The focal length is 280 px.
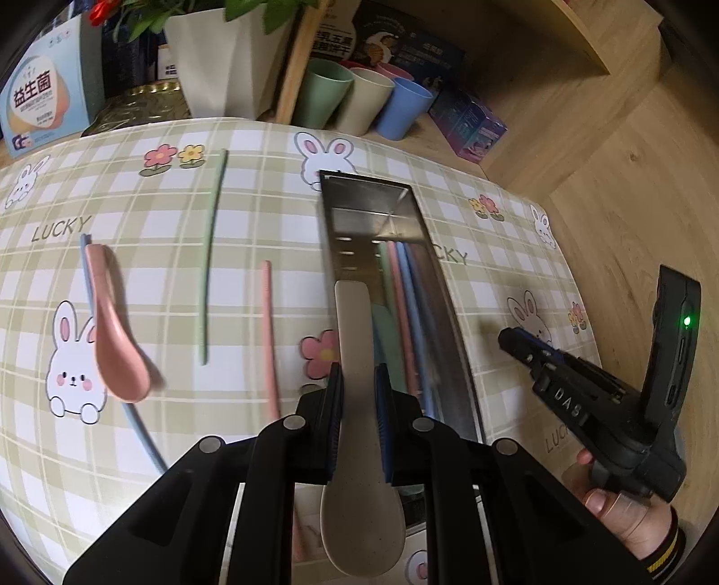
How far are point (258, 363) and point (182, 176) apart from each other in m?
0.205

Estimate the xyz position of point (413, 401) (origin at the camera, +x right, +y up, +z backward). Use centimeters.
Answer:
(2.0, -3.7, -9.3)

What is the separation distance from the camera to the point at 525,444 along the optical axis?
22.1 centimetres

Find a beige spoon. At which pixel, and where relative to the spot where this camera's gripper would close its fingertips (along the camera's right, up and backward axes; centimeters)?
(359, 432), offset (0.1, -1.9, 2.7)

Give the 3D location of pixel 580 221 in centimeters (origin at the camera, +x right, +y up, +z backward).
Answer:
(44.9, 15.7, -40.5)

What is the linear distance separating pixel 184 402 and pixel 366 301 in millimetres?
137

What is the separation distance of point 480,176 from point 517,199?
3.56 inches

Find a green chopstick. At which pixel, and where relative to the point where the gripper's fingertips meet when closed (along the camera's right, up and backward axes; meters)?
(206, 261), offset (-0.119, 0.065, -0.064)

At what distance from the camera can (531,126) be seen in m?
0.363

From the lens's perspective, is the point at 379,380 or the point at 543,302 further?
the point at 543,302

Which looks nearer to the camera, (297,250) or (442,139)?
(297,250)

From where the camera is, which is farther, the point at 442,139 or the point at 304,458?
the point at 442,139

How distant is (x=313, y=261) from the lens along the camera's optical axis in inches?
9.03

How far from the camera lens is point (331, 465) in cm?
6.7

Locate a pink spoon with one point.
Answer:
(117, 333)

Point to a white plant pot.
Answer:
(220, 62)

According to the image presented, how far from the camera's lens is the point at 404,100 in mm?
342

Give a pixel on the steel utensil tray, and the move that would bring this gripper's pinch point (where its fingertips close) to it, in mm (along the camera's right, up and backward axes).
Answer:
(449, 315), offset (71, 23, -74)

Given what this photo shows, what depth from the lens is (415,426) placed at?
7.7 cm

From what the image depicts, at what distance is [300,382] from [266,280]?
82 millimetres

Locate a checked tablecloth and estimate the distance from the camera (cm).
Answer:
(252, 224), 22.4 cm

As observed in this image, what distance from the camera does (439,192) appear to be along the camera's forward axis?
34.9 centimetres

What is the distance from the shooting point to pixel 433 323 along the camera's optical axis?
22.4 centimetres
